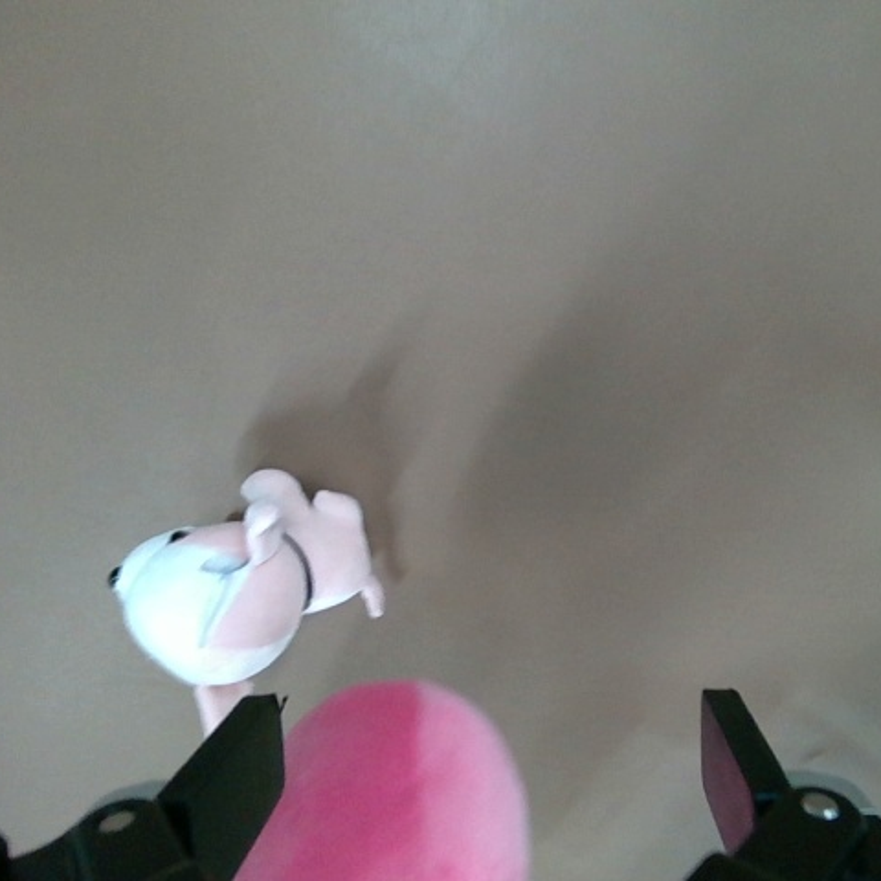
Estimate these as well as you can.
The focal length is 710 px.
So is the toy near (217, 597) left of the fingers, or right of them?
Left, as far as I can tell.
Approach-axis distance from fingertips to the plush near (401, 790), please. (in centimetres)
Around 12.1 centimetres to go.
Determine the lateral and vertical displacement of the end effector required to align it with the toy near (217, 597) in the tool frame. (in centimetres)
In the tool frame, pointing the fingers straight at the toy near (217, 597) calls for a shift of 17.8 centimetres to the left and 6.2 centimetres down.
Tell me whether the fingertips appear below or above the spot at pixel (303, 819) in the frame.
The fingertips appear above the spot at pixel (303, 819) in the frame.
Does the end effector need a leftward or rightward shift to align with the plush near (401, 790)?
Easy: left.
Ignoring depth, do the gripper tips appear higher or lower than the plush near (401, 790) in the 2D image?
In the 2D image, the gripper tips appear higher than the plush near (401, 790).
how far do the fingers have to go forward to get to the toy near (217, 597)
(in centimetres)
Roughly 25.4 centimetres.
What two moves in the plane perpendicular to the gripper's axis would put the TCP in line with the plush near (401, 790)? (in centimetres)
Move 4.6 centimetres to the left and 10.0 centimetres down.
